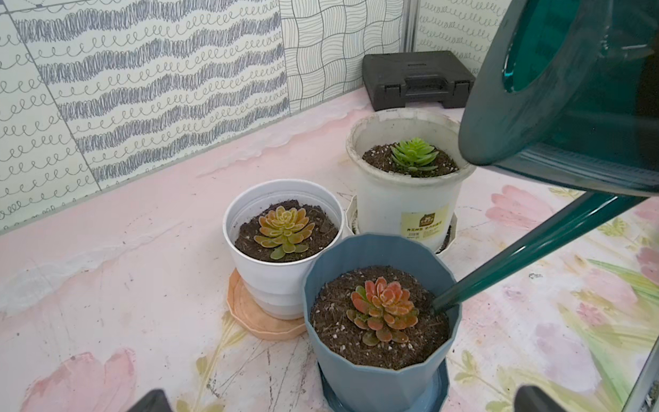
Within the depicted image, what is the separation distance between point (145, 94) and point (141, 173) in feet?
0.469

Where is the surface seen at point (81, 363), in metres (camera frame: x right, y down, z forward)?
(-0.275, 0.164, 0.412)

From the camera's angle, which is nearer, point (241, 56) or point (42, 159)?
point (42, 159)

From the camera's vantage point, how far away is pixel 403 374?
0.260m

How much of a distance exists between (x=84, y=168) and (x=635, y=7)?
2.389 ft

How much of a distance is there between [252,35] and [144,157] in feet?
0.985

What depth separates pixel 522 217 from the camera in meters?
0.553

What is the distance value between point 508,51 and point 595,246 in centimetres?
43.9

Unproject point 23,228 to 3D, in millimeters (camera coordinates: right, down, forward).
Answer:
(-470, 32, 574)

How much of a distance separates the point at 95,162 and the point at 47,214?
0.105 metres

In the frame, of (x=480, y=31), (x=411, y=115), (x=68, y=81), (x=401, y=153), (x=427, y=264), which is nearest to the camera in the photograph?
(x=427, y=264)

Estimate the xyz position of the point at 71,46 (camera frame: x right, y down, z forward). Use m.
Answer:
(-0.377, -0.220, 0.541)

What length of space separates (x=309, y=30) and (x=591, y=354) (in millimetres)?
728

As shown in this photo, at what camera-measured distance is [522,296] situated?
45.0 cm

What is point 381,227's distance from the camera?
46.7cm

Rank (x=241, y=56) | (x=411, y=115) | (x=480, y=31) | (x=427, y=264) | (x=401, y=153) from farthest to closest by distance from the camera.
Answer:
1. (x=480, y=31)
2. (x=241, y=56)
3. (x=411, y=115)
4. (x=401, y=153)
5. (x=427, y=264)

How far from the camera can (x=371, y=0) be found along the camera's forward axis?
854 mm

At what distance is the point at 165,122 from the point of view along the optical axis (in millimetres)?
679

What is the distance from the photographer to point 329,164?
67.4cm

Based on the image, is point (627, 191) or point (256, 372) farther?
point (256, 372)

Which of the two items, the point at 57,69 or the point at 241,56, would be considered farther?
the point at 241,56

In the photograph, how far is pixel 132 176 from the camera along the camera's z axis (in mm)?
687

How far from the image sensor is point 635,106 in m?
0.152
